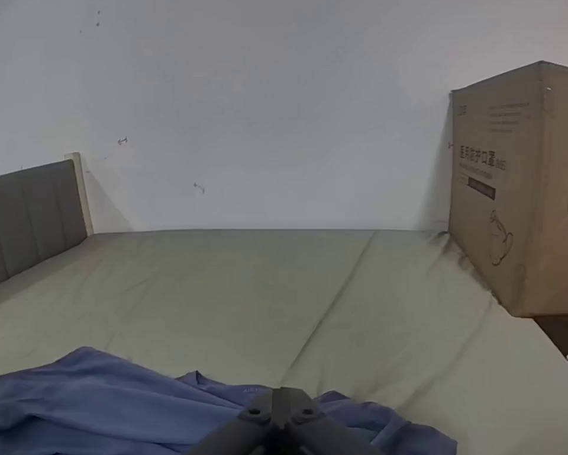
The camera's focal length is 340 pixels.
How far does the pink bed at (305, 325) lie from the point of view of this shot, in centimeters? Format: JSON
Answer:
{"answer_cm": null}
